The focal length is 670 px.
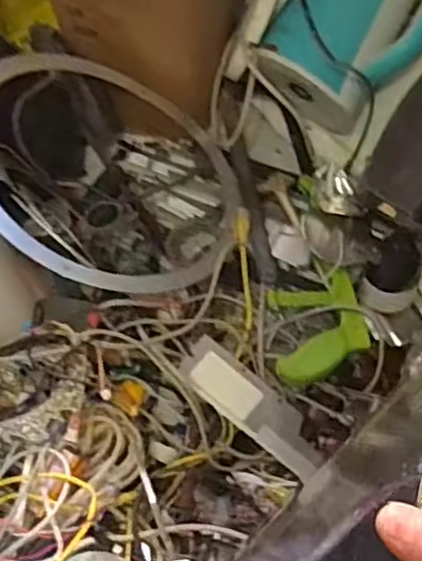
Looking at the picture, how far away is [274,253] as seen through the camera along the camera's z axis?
81.6cm

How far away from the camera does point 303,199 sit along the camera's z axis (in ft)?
2.820

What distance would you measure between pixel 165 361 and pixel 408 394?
28.3 centimetres

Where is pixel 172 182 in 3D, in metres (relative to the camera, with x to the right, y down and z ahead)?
(-0.045, -0.121, 0.900)

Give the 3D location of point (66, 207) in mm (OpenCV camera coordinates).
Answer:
(-183, -89, 927)

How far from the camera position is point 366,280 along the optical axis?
31.90 inches

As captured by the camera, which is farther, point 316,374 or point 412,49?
point 412,49

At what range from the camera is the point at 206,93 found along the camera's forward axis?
0.941 m

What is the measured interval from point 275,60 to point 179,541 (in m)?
0.595

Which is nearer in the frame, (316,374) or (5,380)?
(316,374)

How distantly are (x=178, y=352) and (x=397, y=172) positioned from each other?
1.092 ft

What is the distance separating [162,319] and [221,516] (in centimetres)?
24.0

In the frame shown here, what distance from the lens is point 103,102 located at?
94.2 centimetres

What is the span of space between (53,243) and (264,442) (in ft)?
1.042

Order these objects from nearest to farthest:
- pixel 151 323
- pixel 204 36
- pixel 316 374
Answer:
pixel 316 374 < pixel 151 323 < pixel 204 36

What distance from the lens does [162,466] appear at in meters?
0.772

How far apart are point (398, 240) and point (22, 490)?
0.497m

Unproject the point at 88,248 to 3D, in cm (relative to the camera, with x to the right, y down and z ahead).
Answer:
(-14.4, -3.4, 85.1)

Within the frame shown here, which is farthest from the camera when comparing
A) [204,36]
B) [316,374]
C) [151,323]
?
[204,36]

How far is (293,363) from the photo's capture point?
712 mm

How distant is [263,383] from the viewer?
766 mm

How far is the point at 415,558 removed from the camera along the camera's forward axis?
262mm
